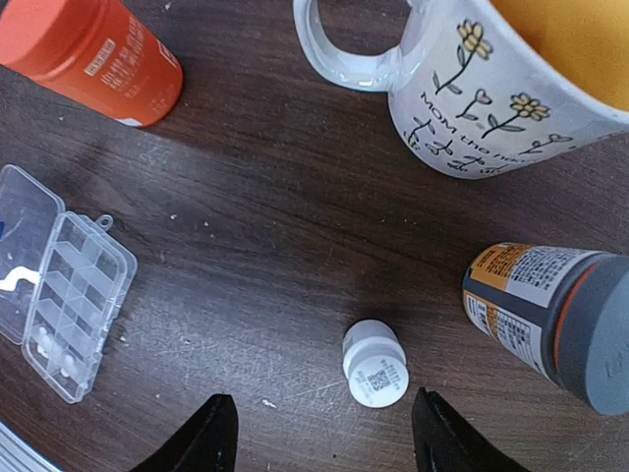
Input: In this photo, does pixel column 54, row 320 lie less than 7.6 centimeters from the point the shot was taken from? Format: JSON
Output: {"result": false}
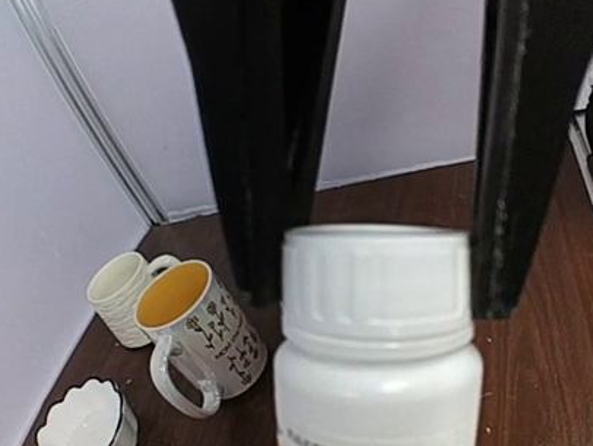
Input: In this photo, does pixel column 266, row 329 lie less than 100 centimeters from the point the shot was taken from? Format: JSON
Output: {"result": true}
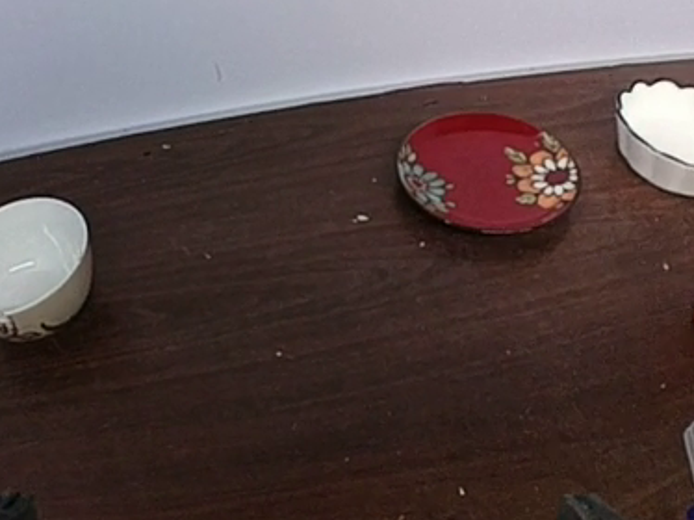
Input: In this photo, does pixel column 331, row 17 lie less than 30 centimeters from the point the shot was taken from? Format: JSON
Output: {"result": false}
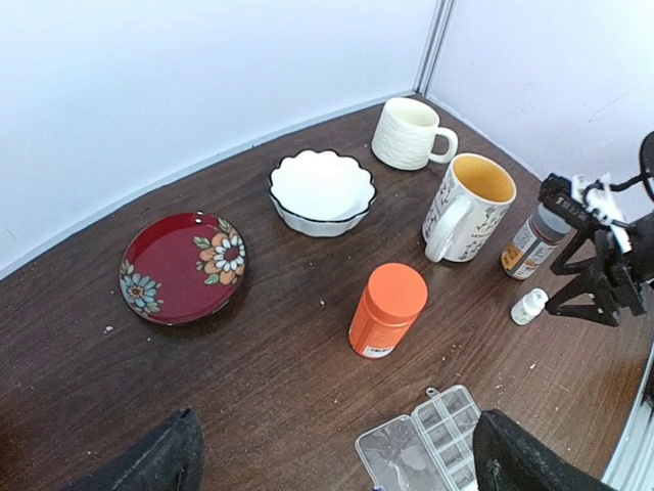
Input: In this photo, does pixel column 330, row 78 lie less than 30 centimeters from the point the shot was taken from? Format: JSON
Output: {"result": false}
